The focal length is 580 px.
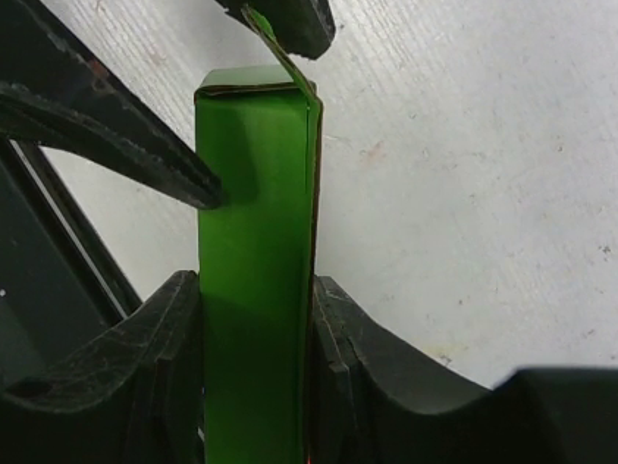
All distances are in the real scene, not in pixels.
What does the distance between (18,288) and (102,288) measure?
41 mm

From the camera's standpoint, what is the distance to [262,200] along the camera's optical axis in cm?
11.5

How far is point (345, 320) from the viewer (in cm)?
10.7

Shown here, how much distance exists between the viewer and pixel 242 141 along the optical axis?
0.112m

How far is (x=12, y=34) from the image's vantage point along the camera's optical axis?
6.1 cm

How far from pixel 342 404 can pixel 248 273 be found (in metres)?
0.046

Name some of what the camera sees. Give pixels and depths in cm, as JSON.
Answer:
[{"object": "box", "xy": [256, 174], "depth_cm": 11.4}]

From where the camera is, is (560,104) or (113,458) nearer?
(113,458)

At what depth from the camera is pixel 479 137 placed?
0.248m

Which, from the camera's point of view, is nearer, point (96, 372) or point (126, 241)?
point (96, 372)

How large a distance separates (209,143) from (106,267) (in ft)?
0.559

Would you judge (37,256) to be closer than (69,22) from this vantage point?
No

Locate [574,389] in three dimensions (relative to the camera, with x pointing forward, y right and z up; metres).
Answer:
(0.037, 0.016, -0.009)

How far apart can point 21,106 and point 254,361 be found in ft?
0.249

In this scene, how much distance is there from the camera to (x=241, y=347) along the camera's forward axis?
0.412ft

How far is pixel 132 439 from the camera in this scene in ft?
0.251

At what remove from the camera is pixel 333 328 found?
0.341 ft

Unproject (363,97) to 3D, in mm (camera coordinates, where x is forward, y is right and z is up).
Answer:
(243, 23, 57)
